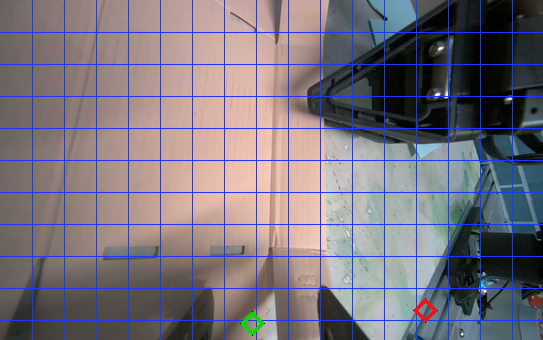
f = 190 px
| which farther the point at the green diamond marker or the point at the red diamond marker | The point at the red diamond marker |
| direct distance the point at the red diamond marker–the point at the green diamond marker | 23 cm |
